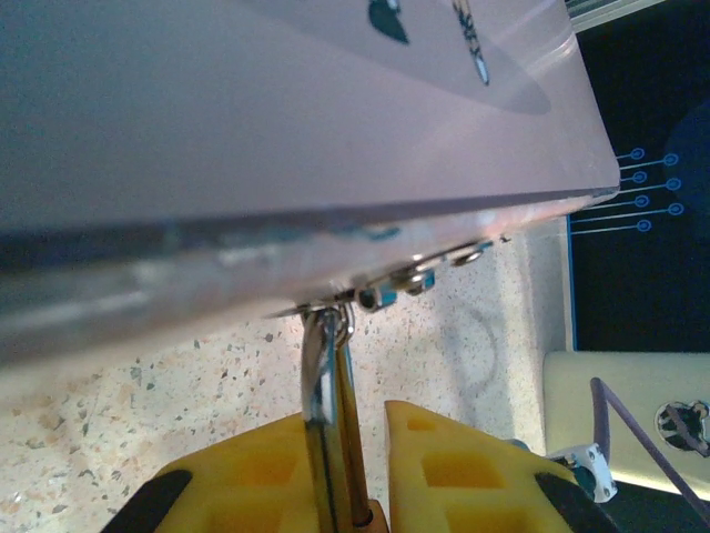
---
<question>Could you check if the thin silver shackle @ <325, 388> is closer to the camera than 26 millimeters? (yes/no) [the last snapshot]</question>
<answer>No.</answer>
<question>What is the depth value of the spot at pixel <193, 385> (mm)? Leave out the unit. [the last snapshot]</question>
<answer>138</answer>
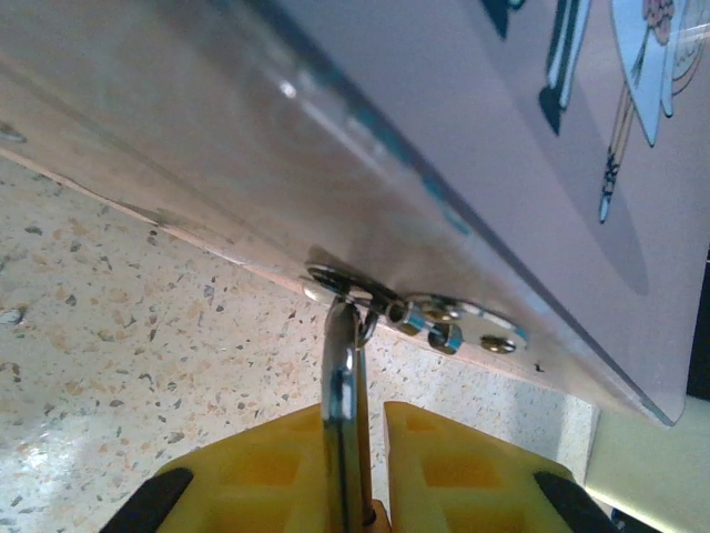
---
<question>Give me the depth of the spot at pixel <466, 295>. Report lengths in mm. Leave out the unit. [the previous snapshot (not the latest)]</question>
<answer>315</answer>
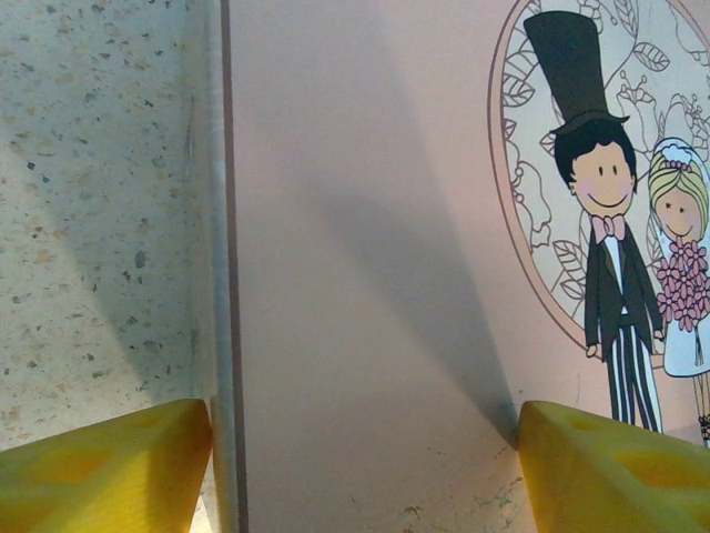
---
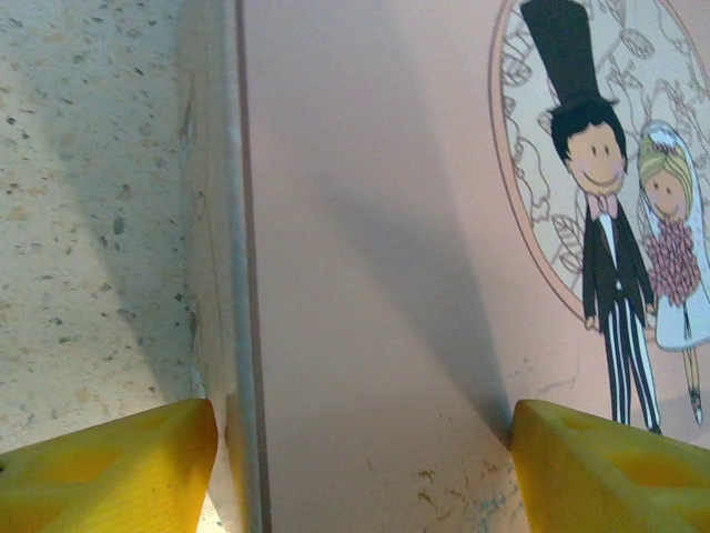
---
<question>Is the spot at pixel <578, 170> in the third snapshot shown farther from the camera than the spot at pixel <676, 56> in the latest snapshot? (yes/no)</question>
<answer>No.</answer>
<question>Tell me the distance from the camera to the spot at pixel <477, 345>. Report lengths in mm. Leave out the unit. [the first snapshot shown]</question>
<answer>322</answer>
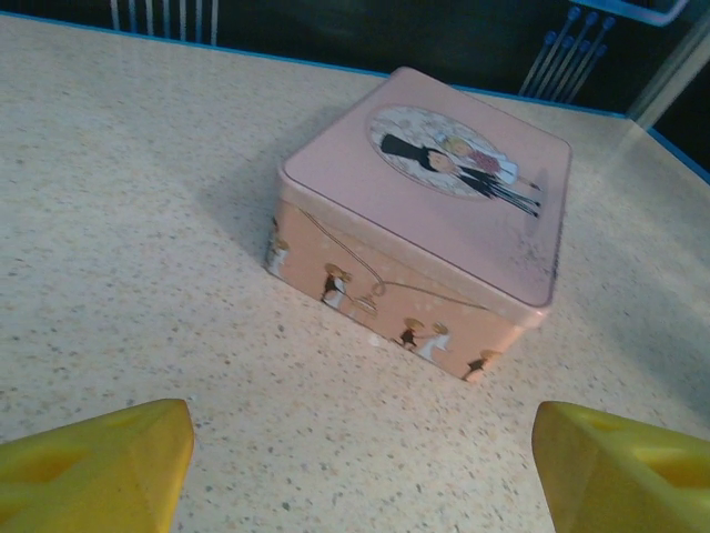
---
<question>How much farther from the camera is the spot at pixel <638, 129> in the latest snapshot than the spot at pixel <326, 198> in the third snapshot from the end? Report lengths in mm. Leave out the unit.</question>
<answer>678</answer>
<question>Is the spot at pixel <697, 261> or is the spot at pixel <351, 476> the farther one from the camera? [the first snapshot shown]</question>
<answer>spot at pixel <697, 261></answer>
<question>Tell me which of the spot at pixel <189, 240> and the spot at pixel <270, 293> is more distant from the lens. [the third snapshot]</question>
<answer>spot at pixel <189, 240></answer>
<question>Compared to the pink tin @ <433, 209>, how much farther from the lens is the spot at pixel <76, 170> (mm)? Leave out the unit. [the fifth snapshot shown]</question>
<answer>59</answer>
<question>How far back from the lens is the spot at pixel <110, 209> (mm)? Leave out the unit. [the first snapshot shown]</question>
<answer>34</answer>
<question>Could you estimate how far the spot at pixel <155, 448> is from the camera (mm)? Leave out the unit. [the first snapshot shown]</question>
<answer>126</answer>
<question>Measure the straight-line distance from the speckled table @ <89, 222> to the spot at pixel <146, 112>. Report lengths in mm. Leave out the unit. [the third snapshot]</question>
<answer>42</answer>
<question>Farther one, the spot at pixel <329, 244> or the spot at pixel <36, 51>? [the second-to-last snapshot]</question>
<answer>spot at pixel <36, 51></answer>
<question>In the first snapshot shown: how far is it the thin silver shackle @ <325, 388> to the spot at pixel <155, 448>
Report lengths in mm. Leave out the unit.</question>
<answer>92</answer>
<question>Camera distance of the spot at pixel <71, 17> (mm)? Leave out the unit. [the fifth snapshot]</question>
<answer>497</answer>
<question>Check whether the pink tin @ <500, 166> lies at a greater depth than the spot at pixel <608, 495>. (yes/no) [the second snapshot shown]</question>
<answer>No.</answer>
